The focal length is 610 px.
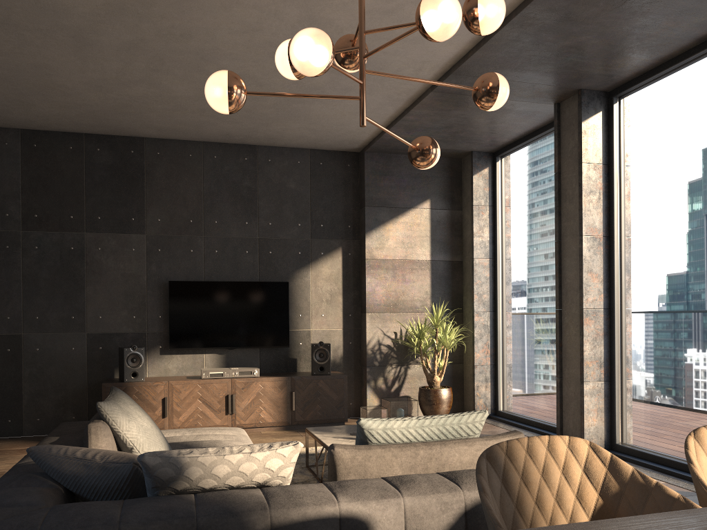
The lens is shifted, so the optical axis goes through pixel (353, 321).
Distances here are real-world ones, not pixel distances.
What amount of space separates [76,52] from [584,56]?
3.63 m

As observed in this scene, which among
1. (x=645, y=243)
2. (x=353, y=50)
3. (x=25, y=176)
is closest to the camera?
(x=353, y=50)

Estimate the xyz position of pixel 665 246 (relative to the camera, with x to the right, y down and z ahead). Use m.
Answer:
(2.32, -0.55, 4.53)

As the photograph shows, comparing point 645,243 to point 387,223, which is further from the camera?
point 387,223

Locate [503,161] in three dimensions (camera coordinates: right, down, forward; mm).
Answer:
(1666, -1773, 6764)

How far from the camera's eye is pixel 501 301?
22.4 feet

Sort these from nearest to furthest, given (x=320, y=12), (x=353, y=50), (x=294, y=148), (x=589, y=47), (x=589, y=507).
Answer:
(x=589, y=507) → (x=353, y=50) → (x=320, y=12) → (x=589, y=47) → (x=294, y=148)

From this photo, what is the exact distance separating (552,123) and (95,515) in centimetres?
542

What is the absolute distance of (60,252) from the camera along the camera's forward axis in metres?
6.14

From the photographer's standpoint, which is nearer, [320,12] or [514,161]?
[320,12]

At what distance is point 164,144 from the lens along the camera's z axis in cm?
642

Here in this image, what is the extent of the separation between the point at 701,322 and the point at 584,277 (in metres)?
1.00

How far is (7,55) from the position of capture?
4.38 meters

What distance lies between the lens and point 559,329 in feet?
17.5

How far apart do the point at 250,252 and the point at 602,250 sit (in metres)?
3.57

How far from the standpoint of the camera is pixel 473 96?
3.15 m

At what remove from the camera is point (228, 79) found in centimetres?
271

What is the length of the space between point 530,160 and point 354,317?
2530mm

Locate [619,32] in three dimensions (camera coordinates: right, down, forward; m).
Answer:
(1.75, -1.90, 4.00)

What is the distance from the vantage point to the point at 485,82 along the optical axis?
3087mm

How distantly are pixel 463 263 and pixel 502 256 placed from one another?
0.51 meters

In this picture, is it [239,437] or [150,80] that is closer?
[239,437]

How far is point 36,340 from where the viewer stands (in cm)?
608
